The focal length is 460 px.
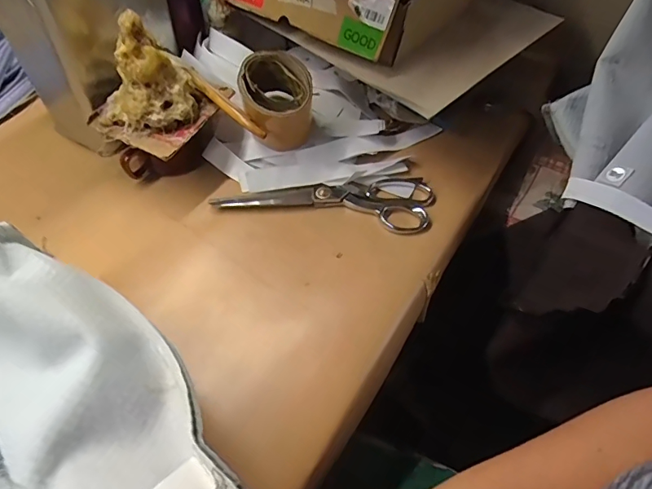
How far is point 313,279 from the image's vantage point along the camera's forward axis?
451mm

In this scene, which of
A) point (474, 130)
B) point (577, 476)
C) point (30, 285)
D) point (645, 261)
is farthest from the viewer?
point (474, 130)

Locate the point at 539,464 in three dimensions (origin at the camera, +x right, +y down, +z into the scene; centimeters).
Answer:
(12.6, 13.0, 27.0)

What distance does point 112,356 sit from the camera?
0.985ft

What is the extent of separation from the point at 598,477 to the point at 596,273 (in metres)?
0.234

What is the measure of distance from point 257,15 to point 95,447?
49.2cm

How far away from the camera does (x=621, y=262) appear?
1.404 ft

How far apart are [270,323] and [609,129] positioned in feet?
1.336

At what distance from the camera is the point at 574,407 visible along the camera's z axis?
1.638 feet

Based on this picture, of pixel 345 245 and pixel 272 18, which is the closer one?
pixel 345 245

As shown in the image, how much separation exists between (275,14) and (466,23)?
0.297 meters

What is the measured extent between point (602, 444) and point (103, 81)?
0.564 metres

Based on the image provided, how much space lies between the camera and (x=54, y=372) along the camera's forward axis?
28.8 centimetres

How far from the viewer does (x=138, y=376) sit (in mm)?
304

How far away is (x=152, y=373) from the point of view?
0.311 metres

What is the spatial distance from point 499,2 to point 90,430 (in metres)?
0.672

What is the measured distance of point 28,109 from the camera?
0.589 meters

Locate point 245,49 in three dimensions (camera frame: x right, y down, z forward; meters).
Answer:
(-0.101, -0.245, 0.572)

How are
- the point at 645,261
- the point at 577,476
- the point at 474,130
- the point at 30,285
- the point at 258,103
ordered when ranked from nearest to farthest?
1. the point at 577,476
2. the point at 30,285
3. the point at 645,261
4. the point at 258,103
5. the point at 474,130

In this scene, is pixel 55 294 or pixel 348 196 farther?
pixel 348 196

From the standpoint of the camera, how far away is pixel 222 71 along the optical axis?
553mm

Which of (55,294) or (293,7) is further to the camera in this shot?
(293,7)

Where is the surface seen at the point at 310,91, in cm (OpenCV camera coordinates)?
(-1.7, -16.6, 49.5)
